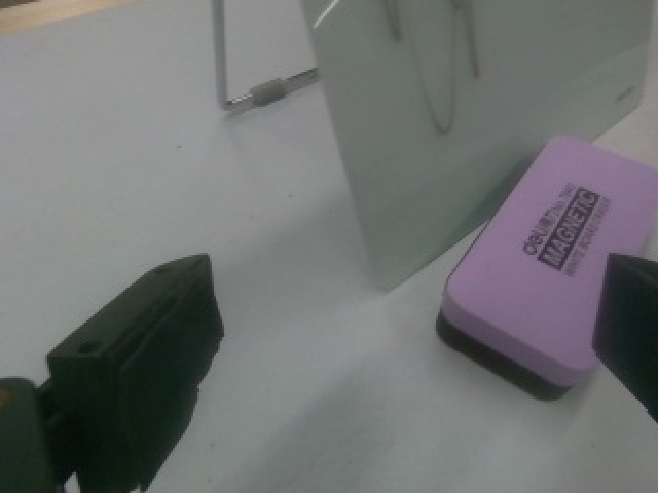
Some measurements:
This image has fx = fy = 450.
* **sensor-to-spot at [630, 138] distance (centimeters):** 23
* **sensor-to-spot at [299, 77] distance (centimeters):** 27
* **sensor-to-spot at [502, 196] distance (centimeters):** 20
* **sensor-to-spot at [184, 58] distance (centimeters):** 29
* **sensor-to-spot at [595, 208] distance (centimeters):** 16
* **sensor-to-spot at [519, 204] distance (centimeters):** 16
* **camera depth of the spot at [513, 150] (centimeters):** 19
